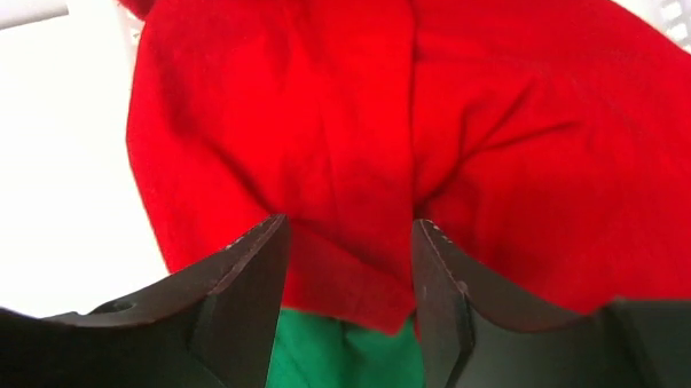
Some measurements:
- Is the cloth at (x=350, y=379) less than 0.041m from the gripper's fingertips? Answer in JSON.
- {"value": false}
